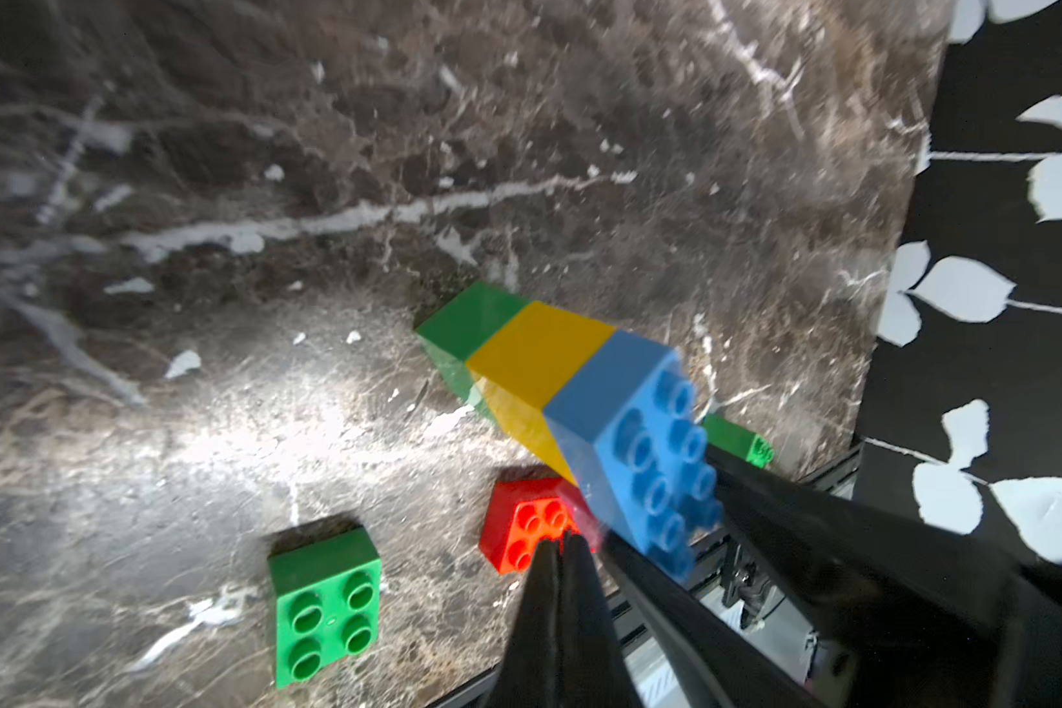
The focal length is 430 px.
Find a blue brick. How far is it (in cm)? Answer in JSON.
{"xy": [631, 440], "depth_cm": 9.3}
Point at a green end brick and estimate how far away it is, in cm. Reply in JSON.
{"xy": [325, 577], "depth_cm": 14.2}
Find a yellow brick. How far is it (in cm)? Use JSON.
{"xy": [549, 341], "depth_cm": 12.7}
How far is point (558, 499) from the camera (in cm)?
20.4
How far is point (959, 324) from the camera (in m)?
0.58
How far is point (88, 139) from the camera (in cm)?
10.2
